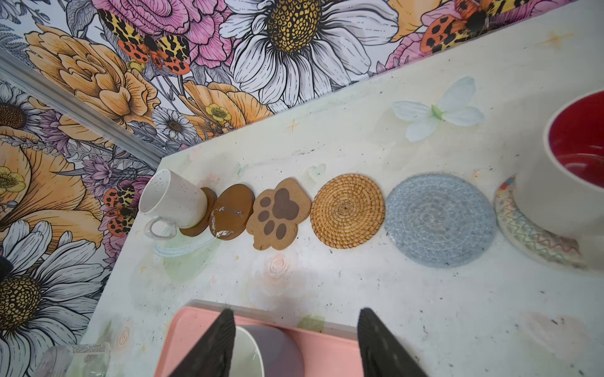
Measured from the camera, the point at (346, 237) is 28 centimeters away.
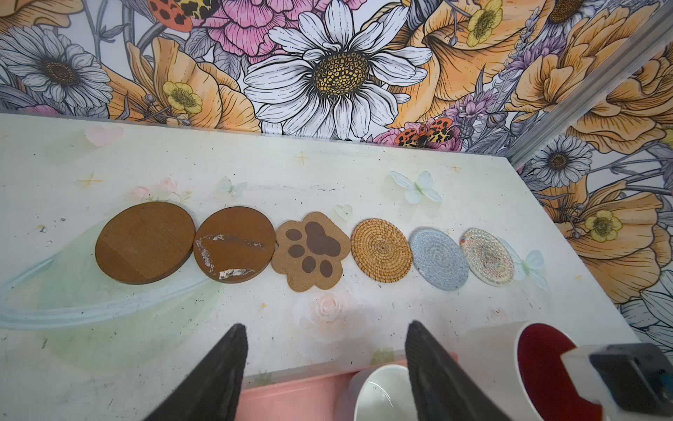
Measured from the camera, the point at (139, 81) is 40 centimeters away.
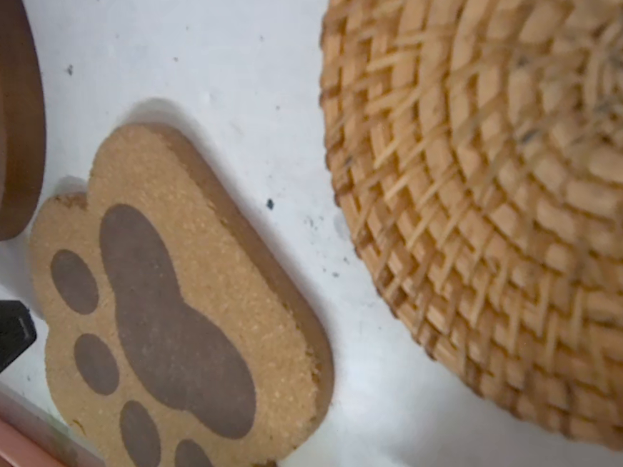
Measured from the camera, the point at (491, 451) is 9 centimeters away.
